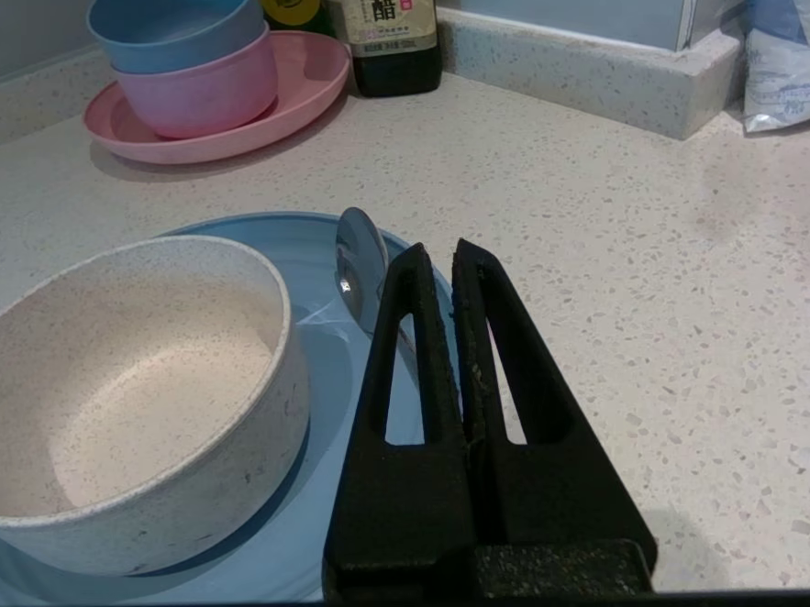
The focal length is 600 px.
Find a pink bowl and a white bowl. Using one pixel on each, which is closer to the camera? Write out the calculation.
Pink bowl: at (201, 89), depth ≈ 38.3 cm
White bowl: at (119, 396), depth ≈ 23.2 cm
Comparison: 23.2 < 38.3
Closer: white bowl
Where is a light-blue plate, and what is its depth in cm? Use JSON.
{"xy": [328, 379], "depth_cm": 23.4}
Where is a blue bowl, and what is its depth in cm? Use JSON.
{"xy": [174, 10], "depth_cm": 43.4}
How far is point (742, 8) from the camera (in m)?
0.34
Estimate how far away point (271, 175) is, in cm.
37.7
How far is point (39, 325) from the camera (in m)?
0.21
